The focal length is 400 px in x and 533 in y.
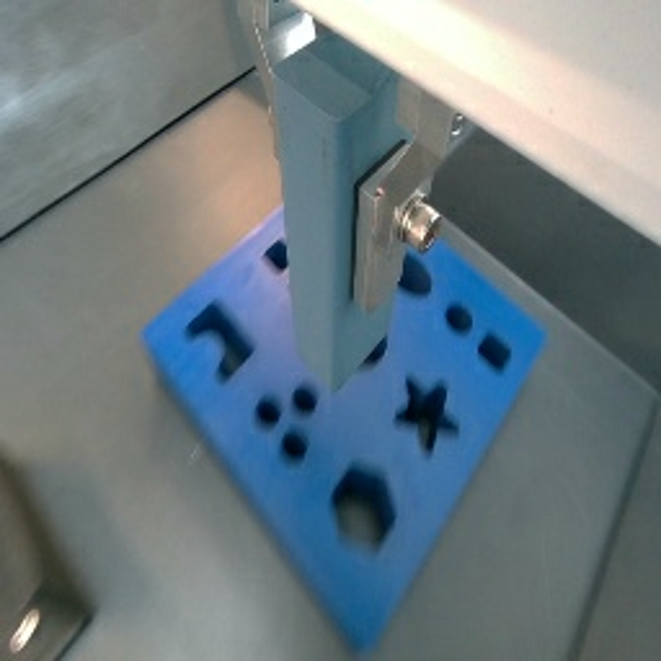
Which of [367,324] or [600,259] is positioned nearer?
[367,324]

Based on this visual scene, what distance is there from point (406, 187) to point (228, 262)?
24.6 cm

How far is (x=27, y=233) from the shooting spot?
0.407 metres

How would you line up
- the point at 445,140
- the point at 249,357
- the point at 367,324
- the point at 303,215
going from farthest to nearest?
1. the point at 249,357
2. the point at 367,324
3. the point at 303,215
4. the point at 445,140

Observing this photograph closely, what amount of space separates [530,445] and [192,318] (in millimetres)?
287

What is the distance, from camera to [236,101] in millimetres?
510

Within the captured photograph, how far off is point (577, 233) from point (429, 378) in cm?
18.3

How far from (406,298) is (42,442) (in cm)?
30.4

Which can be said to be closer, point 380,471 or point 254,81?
point 380,471

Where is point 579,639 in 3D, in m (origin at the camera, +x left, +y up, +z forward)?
(-0.177, -0.160, 0.276)

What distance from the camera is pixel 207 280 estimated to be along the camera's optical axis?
1.079 feet

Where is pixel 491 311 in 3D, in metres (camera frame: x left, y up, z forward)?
(-0.138, 0.012, 0.328)

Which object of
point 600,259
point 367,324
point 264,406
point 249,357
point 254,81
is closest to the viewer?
point 367,324

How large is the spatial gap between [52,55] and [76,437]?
0.294m

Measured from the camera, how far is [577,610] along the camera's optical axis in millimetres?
283

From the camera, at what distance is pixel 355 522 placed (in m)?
0.299

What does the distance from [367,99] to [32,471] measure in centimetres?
33.5

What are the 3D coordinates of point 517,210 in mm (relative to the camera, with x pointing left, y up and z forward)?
(-188, 87, 387)

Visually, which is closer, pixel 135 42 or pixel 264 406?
pixel 264 406

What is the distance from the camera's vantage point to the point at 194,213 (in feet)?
1.404

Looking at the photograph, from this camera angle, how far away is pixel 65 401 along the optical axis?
33.3 centimetres

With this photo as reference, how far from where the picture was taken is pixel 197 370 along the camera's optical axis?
0.294 metres

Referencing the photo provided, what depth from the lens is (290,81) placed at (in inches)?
4.34
